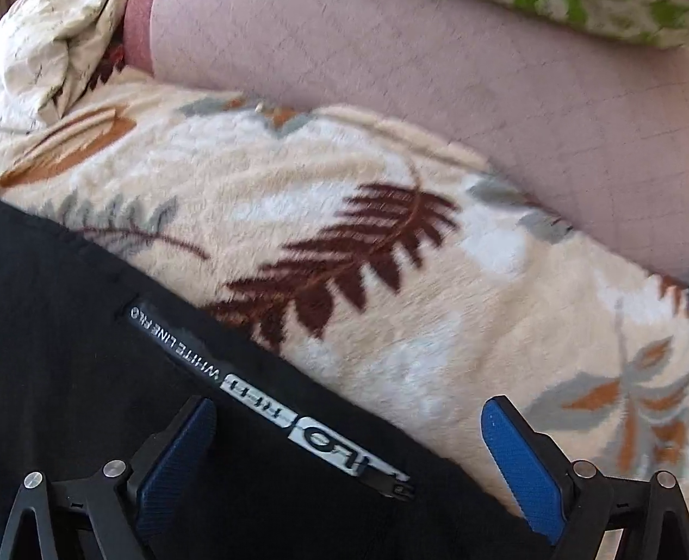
The camera sees point column 283, row 240 at a depth of 16.4 cm.
Out of point column 491, row 429 and point column 166, row 299, the one further from the camera is point column 166, row 299.
The camera sees point column 202, row 397 at a depth of 10.0 cm.
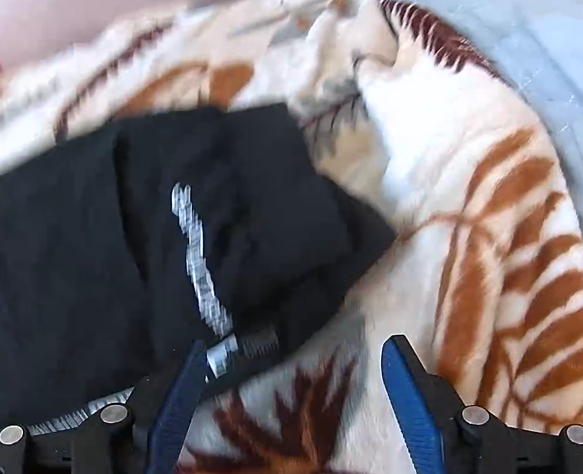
The camera sees point column 553, row 405 at a depth of 9.7 cm.
Out of point column 330, row 129 and point column 127, row 161, the one further from the camera is point column 330, row 129.
The camera sees point column 302, row 106 at a depth of 25.6 cm.
